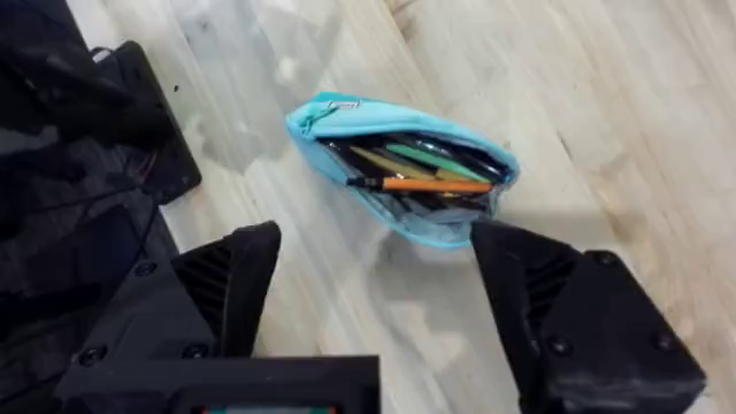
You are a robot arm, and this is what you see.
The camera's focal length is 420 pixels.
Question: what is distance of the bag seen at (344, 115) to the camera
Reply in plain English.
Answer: I'd say 15.1 in.

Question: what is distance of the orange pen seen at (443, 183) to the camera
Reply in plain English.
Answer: I'd say 15.4 in.

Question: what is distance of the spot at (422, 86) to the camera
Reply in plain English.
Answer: I'd say 17.7 in.

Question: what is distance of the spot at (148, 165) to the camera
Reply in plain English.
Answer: I'd say 20.3 in.

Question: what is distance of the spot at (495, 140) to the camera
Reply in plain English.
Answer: I'd say 17.1 in.

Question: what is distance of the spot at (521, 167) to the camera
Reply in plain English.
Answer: I'd say 16.9 in.

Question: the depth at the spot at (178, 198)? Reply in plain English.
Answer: 20.5 in or so.

